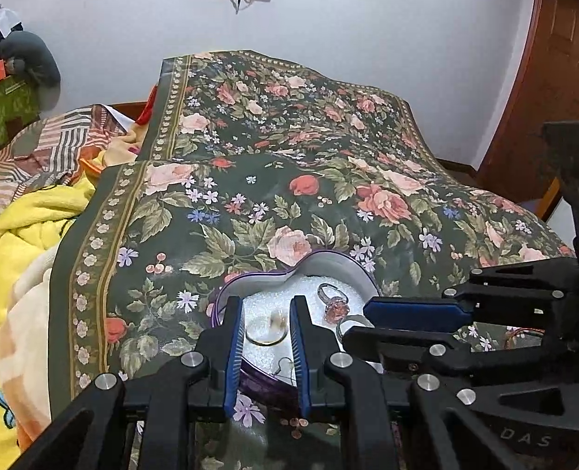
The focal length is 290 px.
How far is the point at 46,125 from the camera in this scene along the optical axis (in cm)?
64.0

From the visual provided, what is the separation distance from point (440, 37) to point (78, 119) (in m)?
1.929

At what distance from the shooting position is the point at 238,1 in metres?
1.010

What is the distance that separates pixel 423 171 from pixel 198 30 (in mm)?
1213

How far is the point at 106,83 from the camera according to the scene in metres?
1.104

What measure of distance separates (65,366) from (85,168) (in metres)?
0.240

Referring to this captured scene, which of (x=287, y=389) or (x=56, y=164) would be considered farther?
(x=56, y=164)

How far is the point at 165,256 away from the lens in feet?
0.613

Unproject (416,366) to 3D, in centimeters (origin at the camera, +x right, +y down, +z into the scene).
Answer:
(5.2, 5.3, 9.9)

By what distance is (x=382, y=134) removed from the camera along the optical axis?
0.702 m

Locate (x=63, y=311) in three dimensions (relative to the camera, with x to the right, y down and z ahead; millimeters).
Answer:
(-160, 55, 151)

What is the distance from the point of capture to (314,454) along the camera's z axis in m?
0.115

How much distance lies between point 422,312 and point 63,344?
0.226 meters

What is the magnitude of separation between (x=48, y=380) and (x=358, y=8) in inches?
67.94

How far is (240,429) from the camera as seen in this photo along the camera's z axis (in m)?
0.120

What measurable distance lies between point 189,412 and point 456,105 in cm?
223.9

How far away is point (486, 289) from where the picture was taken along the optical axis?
12.0 centimetres

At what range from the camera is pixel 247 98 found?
58.4cm

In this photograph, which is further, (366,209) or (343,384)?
(366,209)

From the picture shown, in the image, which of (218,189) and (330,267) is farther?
(218,189)

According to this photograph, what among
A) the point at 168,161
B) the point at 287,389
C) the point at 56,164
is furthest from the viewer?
the point at 56,164

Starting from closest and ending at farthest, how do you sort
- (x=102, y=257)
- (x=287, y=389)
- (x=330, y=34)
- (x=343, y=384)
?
(x=343, y=384) → (x=287, y=389) → (x=102, y=257) → (x=330, y=34)

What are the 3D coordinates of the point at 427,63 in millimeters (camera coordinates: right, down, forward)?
(888, -1066, 1406)
